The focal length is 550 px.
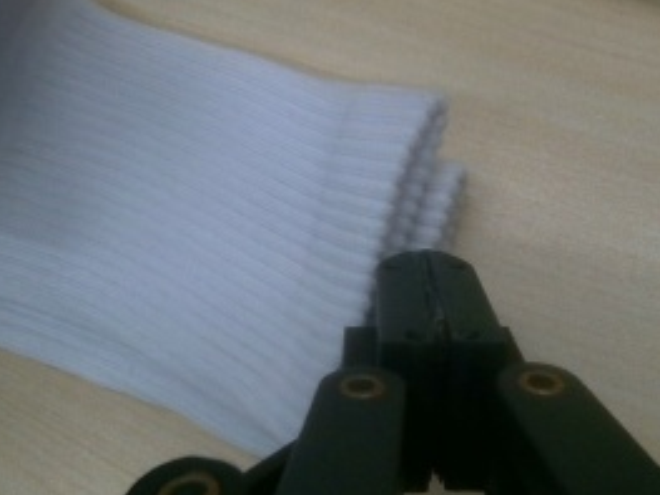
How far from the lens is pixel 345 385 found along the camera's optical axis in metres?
0.069

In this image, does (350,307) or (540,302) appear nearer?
(350,307)

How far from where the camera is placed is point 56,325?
4.76 inches

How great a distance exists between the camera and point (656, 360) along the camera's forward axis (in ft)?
0.345

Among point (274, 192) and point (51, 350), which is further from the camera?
point (51, 350)

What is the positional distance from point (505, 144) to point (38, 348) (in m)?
0.120

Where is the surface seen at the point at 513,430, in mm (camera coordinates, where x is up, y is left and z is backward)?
(-21, -21, -61)

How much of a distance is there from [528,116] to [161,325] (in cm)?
8.8

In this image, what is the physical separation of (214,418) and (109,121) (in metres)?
0.067

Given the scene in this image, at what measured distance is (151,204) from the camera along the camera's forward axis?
112 millimetres

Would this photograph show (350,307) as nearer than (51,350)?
Yes

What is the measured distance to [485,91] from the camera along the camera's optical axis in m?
0.122

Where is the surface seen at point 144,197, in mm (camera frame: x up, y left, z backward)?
(10, 37, -114)

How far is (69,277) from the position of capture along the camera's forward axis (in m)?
0.113

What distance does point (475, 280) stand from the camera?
0.083 m

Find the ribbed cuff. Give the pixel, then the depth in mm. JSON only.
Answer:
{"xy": [417, 172], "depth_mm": 95}

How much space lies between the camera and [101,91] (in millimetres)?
125

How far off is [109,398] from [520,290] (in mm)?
100
